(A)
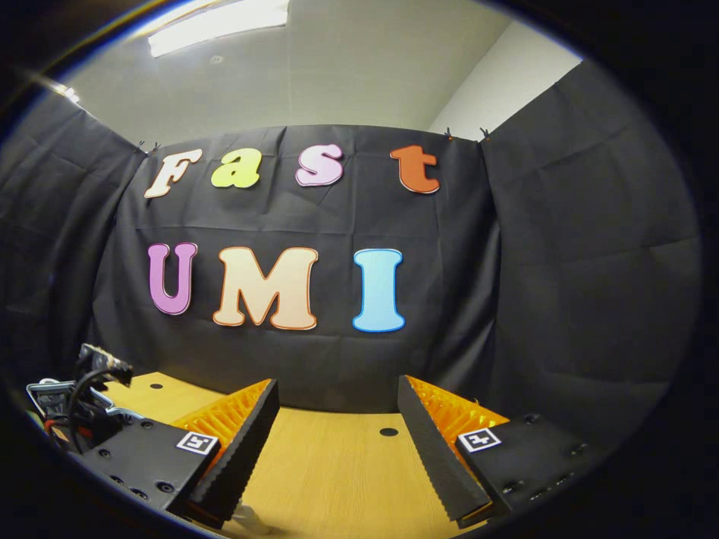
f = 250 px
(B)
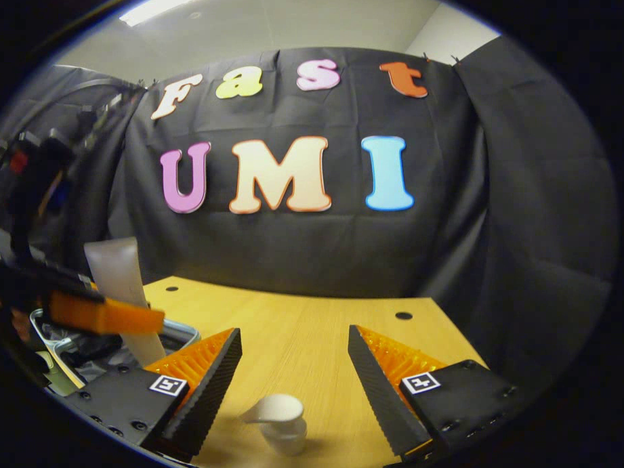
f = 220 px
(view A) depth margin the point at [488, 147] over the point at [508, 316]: 155 mm
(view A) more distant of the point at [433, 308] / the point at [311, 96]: the point at [311, 96]
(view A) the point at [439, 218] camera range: 883 mm
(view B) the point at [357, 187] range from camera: 736 mm
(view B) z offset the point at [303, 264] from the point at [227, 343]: 652 mm
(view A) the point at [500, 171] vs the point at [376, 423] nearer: the point at [376, 423]
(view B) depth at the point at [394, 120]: 709 mm
